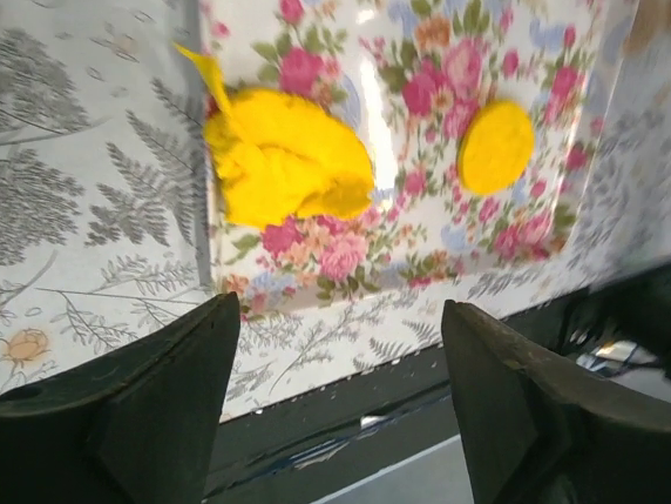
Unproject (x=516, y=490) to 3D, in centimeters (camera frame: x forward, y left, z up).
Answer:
(8.9, -3.2, -4.3)

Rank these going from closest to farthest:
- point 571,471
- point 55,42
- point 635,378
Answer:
point 571,471, point 55,42, point 635,378

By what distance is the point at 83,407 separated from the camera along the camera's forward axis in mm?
71

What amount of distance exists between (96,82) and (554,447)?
0.768 feet

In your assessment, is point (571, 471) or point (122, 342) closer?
point (571, 471)

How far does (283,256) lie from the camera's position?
308 mm

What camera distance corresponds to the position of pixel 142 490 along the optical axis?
0.084 meters

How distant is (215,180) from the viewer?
0.257 m

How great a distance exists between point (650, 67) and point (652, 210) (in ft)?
0.497

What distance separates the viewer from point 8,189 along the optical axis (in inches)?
9.09

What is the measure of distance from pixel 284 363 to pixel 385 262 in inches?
3.87

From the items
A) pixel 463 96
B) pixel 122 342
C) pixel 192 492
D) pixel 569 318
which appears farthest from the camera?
pixel 569 318

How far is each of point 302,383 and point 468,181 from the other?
0.605ft

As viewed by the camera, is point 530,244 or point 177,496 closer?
point 177,496

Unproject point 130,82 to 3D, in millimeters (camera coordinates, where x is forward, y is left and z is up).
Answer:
(235, 95, 78)

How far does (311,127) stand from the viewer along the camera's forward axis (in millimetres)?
267

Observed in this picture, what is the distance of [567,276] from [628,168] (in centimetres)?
10.9

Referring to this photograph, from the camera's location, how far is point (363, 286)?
13.30 inches

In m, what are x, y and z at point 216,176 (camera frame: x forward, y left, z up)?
(0.256, 0.060, 0.038)

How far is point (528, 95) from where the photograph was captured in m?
0.342

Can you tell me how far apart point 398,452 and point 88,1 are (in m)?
0.402

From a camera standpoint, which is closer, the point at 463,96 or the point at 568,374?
the point at 568,374

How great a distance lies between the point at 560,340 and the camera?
1.628 feet
